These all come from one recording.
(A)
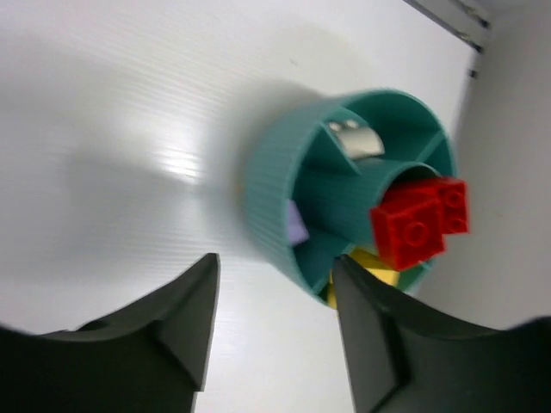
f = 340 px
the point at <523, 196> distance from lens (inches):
15
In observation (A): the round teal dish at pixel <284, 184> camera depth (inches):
7
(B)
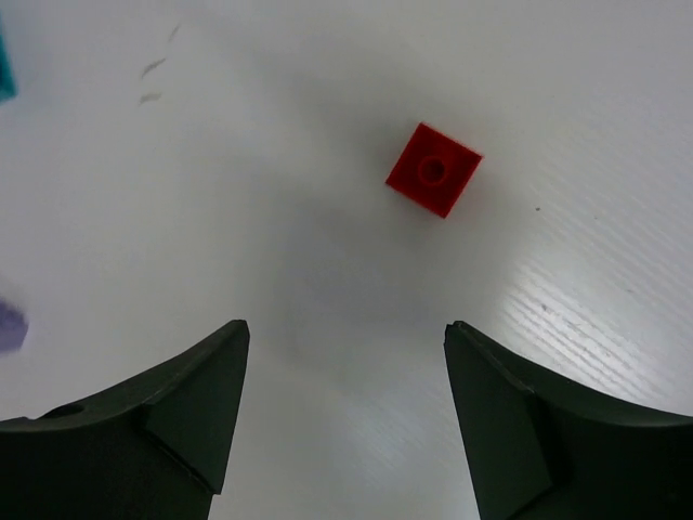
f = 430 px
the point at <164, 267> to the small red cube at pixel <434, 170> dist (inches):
7
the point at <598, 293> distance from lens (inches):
8
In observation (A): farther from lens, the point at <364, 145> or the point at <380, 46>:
point at <380, 46>
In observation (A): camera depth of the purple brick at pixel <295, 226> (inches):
9
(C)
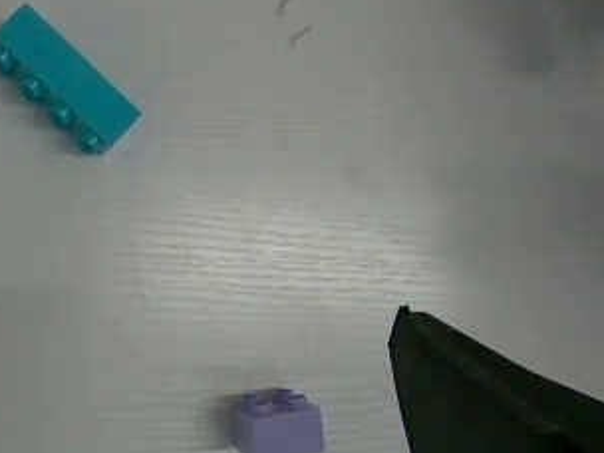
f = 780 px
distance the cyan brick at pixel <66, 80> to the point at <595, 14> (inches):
11
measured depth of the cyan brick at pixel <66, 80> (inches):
12
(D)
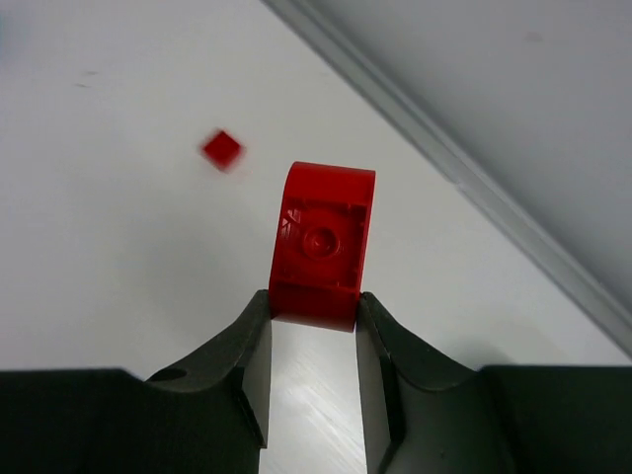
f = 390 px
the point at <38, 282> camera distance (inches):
14
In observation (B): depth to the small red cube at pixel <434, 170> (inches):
8
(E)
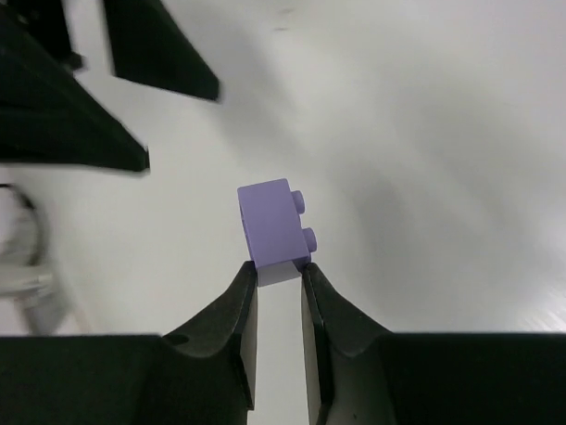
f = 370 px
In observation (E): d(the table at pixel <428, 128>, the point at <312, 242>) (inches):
7
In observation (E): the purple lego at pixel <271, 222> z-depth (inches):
5
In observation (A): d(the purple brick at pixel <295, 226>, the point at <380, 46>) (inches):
8
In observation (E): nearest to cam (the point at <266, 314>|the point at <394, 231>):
point at <394, 231>
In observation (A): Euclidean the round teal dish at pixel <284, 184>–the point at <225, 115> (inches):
4
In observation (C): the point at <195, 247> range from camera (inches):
14
